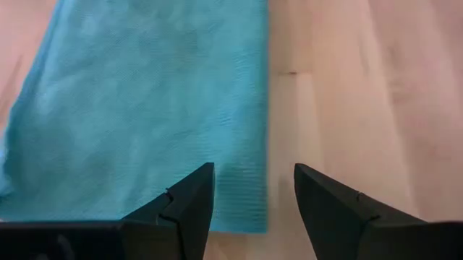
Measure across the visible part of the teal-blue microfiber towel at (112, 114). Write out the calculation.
Actual size ≈ 14.9 cm
Edges: (10, 114), (266, 116)
Size in the image = √((266 - 10)² + (116 - 114)²) = 256 px
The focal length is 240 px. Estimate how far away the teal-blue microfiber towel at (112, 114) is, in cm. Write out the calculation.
Depth = focal length · actual size / size in the image = 240 · 14.9 / 256 = 14.0 cm
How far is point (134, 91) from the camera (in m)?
0.140
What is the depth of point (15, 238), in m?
0.035
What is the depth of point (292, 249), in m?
0.114
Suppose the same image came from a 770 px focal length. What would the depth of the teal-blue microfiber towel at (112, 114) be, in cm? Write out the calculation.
Depth = focal length · actual size / size in the image = 770 · 14.9 / 256 = 44.8 cm
